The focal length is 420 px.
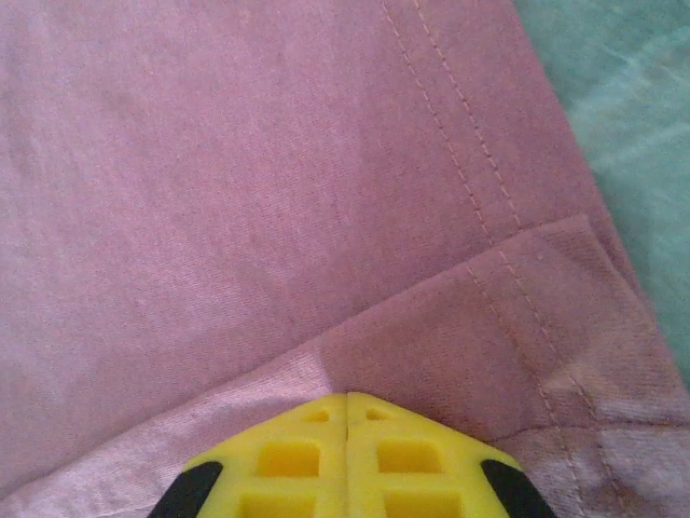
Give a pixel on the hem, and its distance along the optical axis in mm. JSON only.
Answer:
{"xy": [464, 324], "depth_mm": 84}

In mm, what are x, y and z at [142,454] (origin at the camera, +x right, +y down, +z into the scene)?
(-59, 57, 119)

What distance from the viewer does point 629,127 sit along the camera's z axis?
0.235 ft

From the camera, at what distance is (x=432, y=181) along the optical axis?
86mm

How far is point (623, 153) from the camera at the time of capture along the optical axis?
7.2 centimetres

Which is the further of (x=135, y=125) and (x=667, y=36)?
(x=135, y=125)

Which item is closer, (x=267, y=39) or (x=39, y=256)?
(x=267, y=39)

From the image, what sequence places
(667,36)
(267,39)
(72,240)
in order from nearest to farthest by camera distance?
1. (667,36)
2. (267,39)
3. (72,240)

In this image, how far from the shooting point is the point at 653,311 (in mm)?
71

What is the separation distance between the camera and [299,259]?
0.099 meters

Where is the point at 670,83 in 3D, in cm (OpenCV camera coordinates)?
(5.3, -2.8, 6.9)

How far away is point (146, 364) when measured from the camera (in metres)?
0.123

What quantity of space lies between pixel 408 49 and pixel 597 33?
1.36 inches

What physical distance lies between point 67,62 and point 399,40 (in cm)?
11.1

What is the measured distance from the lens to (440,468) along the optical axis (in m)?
0.068

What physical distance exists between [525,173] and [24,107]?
0.530 ft

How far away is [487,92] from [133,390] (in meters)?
0.125

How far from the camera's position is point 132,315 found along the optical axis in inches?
4.90
